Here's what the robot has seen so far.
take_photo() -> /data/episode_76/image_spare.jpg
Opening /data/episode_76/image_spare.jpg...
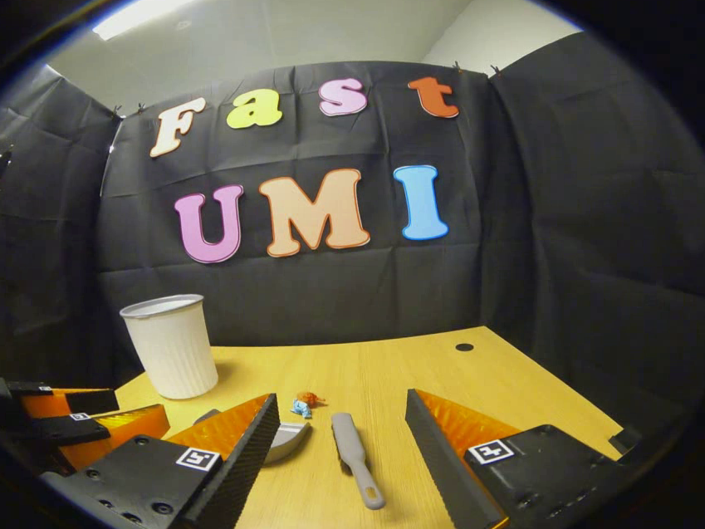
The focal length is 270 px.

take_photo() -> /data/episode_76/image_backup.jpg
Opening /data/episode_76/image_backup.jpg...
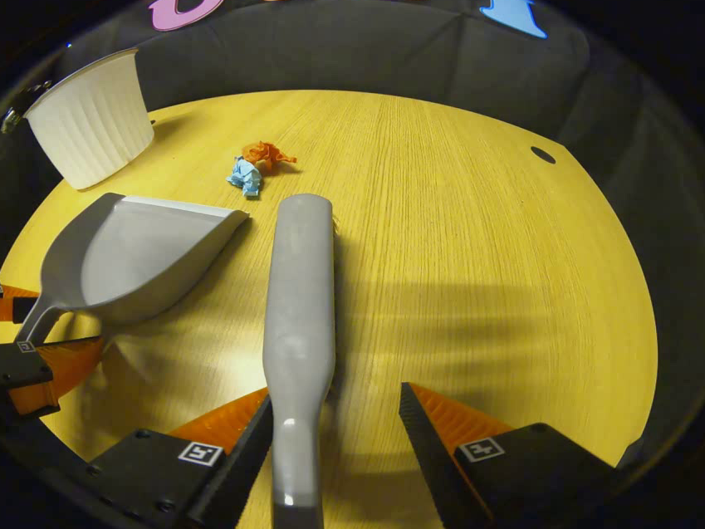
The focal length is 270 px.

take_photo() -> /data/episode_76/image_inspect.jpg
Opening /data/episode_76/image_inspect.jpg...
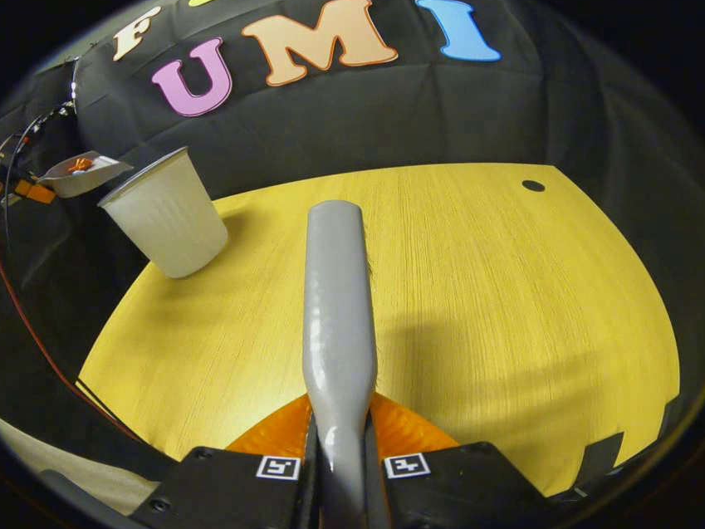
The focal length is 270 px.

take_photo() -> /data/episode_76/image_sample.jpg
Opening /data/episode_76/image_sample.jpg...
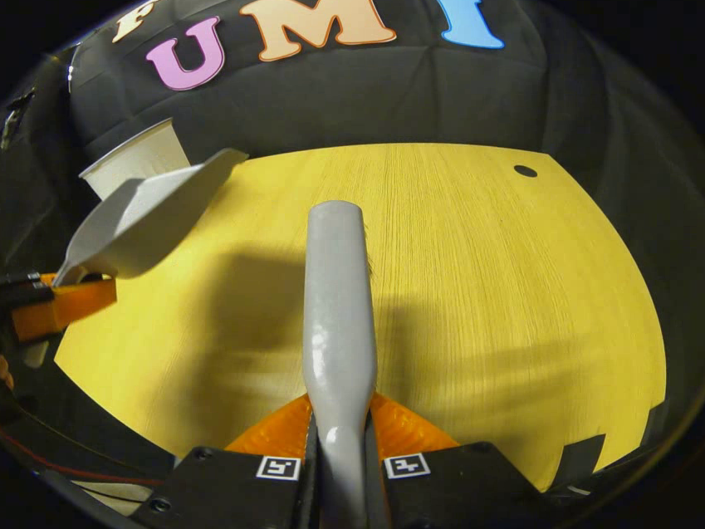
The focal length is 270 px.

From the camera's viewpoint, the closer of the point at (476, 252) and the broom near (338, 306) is the broom near (338, 306).
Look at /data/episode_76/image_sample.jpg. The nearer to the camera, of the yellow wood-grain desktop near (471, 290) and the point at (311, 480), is the point at (311, 480).
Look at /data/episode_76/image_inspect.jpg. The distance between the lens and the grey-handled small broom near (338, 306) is 115 mm.
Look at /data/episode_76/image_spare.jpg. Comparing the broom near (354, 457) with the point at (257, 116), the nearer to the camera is the broom near (354, 457).
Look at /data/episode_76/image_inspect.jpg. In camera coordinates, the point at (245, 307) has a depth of 315 mm.
